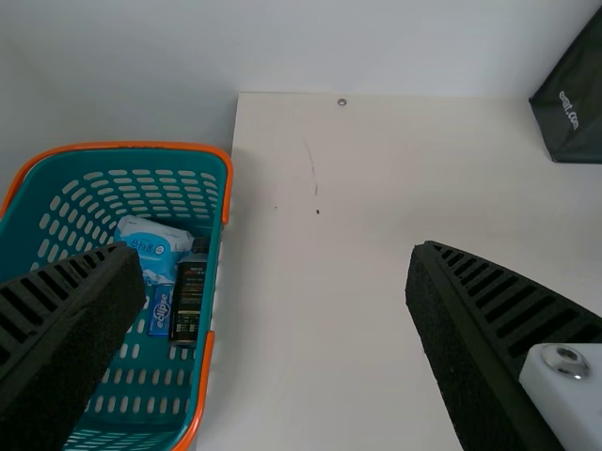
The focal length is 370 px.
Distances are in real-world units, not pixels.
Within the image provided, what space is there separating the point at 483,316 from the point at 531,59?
2.002ft

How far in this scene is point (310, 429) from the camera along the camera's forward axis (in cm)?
38.5

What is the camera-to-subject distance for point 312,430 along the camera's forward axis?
384 millimetres

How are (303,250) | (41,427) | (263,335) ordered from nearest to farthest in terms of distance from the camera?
(41,427), (263,335), (303,250)

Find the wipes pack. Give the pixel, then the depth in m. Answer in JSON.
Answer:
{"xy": [153, 246], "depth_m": 0.580}

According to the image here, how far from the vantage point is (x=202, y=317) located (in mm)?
372

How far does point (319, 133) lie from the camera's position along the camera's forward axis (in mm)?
569

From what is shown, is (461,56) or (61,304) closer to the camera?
(61,304)

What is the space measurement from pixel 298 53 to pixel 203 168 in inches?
8.63

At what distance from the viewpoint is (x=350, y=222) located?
0.499 m

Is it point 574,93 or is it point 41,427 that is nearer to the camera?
point 41,427

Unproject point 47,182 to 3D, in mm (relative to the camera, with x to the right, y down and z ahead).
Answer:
(-335, -49, 481)

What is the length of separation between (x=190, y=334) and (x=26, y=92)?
458 mm

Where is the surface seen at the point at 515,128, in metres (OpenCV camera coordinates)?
(0.342, -0.146, 0.578)

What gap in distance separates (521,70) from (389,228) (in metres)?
0.334

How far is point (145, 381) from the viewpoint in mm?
527

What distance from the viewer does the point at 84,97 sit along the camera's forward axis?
611 millimetres

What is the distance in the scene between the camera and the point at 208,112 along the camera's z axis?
2.110 ft
